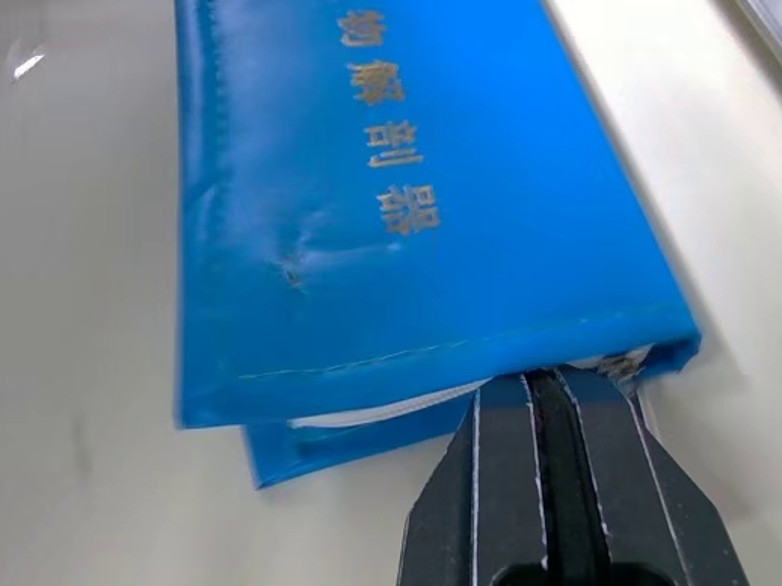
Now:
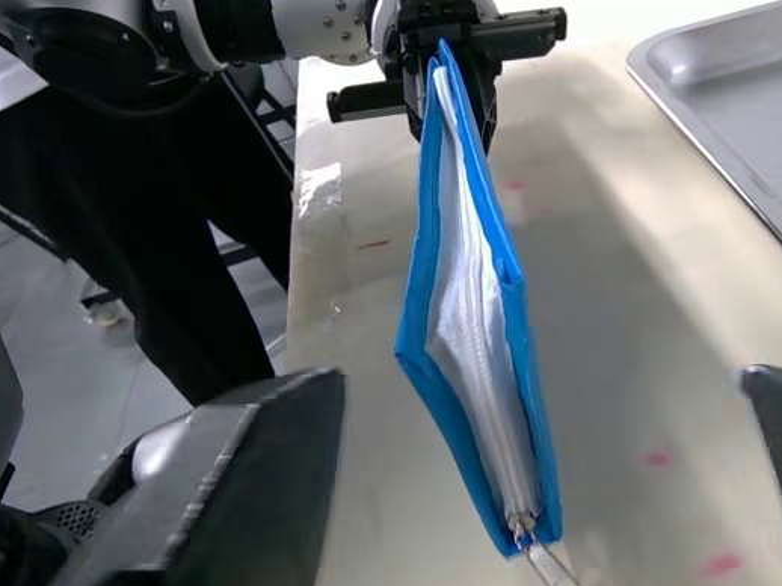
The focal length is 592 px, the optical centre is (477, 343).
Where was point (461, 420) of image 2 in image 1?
moved
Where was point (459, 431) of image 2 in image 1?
moved
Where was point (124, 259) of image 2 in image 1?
out of view
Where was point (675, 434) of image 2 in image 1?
hidden
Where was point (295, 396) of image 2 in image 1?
on the gripper
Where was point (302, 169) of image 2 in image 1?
out of view
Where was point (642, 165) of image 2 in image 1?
out of view
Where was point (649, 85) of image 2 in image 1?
out of view
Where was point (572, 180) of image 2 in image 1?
out of view
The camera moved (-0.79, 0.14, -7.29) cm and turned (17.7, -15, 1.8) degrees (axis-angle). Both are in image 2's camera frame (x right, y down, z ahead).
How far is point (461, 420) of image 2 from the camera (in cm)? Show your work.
Match in image 1: it moved, so can't triangulate
Estimated depth ≈ 12.8 cm
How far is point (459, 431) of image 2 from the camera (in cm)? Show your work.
Match in image 1: it moved, so can't triangulate
Estimated depth ≈ 12.7 cm
